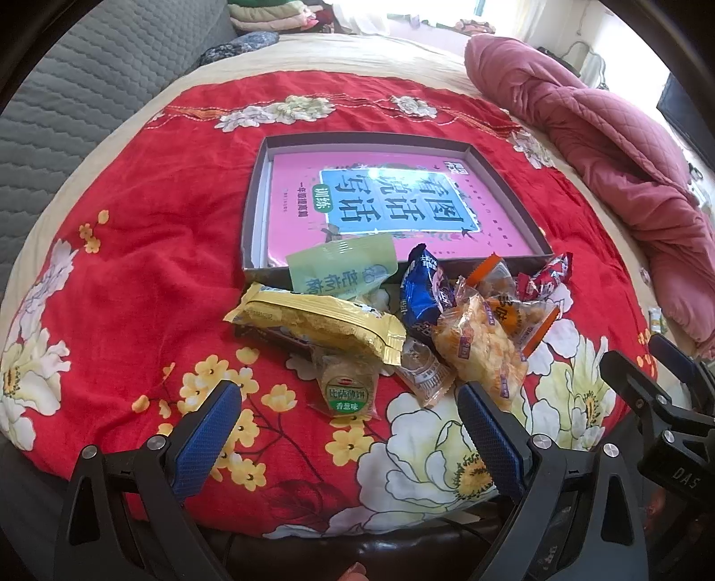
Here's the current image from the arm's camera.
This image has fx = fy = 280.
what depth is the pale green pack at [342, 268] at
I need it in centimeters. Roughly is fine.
19 cm

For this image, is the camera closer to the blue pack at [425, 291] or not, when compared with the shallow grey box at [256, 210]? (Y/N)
Y

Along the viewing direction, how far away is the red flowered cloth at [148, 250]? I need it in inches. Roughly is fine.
9 in

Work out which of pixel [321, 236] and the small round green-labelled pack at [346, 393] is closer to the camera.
The small round green-labelled pack at [346, 393]

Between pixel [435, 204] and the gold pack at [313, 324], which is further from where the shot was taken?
Pixel [435, 204]

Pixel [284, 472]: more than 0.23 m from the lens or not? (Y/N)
N

